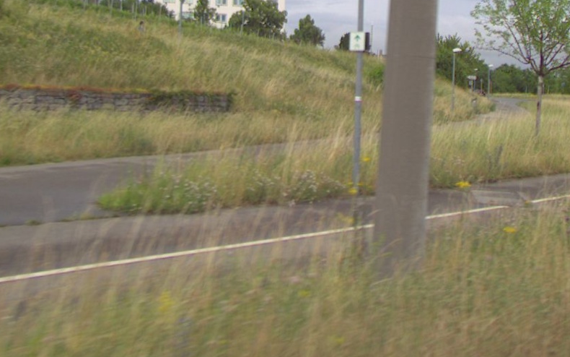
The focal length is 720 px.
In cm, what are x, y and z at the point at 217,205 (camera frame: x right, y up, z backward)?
(-92, -35, -995)

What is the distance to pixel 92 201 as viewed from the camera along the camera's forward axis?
9.99 m

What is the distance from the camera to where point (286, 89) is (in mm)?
27688

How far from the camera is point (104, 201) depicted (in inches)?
383

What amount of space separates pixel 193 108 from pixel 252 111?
219cm

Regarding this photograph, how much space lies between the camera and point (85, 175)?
1246 cm

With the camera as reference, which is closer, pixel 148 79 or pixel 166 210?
pixel 166 210

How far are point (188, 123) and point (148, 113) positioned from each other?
3.56 feet

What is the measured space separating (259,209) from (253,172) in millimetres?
954

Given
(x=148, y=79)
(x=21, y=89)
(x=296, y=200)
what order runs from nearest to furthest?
(x=296, y=200) → (x=21, y=89) → (x=148, y=79)

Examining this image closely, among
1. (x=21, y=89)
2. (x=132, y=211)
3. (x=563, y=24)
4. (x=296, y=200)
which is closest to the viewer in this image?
(x=132, y=211)

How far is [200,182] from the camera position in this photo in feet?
32.9

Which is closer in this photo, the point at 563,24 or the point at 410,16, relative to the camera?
the point at 410,16

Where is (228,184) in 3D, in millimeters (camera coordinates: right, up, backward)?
(-804, -75, -10252)

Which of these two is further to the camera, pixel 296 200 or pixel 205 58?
pixel 205 58

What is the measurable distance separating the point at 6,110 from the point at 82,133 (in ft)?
7.20

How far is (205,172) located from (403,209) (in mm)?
2917

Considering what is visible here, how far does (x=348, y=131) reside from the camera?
25.3 m

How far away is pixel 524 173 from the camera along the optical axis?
1519 centimetres

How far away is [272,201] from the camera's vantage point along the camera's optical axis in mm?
10540

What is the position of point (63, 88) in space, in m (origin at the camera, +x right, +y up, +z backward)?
(-6.31, 2.46, -20.35)

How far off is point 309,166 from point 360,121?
15.0m

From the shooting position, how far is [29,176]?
11.9 m
